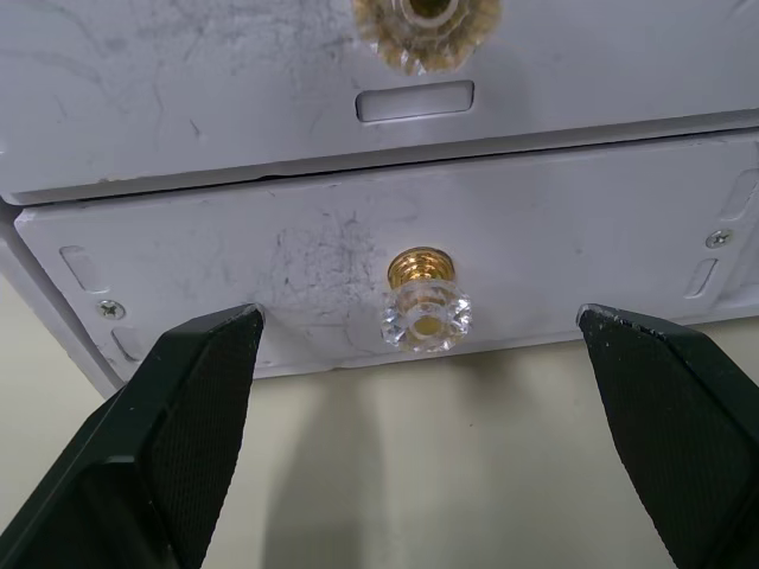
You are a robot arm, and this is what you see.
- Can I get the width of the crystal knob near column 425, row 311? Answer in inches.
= 0.6
